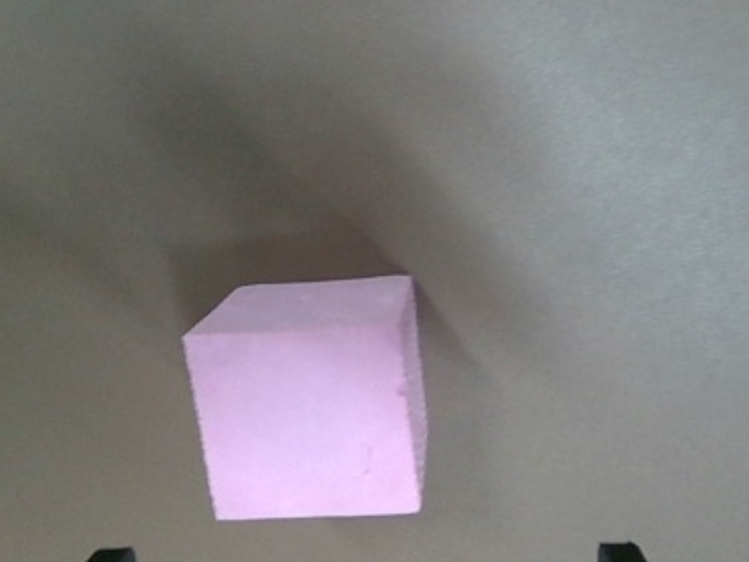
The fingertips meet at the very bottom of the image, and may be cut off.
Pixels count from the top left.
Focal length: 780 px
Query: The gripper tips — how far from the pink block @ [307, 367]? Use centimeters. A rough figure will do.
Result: 7 cm.
